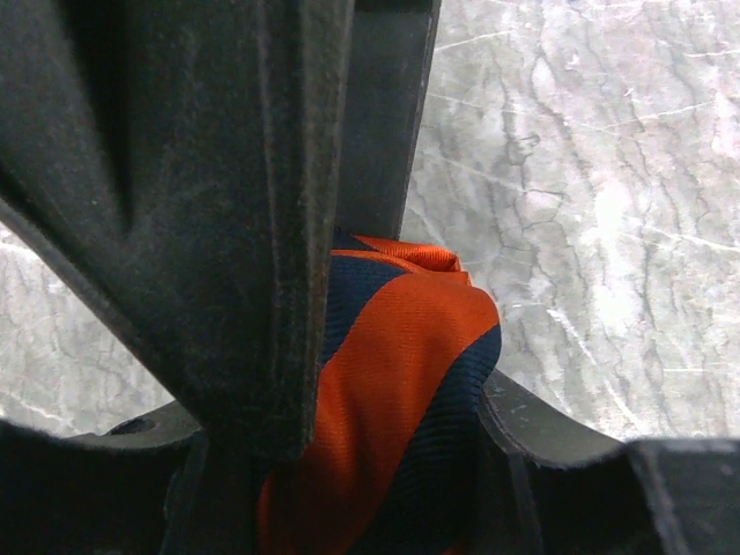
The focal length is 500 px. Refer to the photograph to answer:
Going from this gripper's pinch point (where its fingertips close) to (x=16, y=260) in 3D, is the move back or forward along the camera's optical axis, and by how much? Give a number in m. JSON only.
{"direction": "forward", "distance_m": 0.022}

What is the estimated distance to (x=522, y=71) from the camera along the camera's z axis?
16.9 cm

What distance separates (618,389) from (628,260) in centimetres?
4.1

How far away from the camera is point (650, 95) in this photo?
0.16m

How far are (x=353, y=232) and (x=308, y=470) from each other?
0.08m

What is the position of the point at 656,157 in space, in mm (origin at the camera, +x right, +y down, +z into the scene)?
(95, -40, 160)

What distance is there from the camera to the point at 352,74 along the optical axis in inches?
5.51

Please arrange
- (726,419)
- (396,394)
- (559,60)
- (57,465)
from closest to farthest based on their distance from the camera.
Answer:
1. (57,465)
2. (396,394)
3. (726,419)
4. (559,60)

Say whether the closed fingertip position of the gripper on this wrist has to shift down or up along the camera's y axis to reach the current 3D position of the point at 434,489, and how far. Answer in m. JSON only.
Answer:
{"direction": "down", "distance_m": 0.022}

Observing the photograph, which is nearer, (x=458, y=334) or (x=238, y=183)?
(x=238, y=183)

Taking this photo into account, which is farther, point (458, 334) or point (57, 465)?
point (458, 334)

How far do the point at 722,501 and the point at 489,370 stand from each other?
2.89 inches

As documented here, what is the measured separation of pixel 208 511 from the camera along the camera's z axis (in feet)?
0.24

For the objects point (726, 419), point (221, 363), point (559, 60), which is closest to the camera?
point (221, 363)

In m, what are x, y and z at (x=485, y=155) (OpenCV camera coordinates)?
(0.038, -0.041, 0.164)

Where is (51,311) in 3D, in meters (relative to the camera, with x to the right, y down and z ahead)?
(-0.103, 0.011, 0.167)

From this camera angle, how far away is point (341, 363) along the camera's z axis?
0.312ft

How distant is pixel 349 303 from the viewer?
3.85 inches

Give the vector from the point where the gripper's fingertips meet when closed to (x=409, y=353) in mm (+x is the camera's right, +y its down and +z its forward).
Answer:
(5, -4, -55)

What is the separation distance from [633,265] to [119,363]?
16.6 centimetres

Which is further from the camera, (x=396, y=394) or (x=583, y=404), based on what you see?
(x=583, y=404)

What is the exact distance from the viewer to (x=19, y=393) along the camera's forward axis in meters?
0.16

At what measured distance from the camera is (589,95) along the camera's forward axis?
16.5 centimetres

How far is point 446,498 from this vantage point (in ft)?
0.31

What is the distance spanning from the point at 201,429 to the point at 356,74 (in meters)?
0.10

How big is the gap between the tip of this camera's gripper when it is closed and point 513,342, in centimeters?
4.2

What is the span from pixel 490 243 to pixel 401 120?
0.158 feet
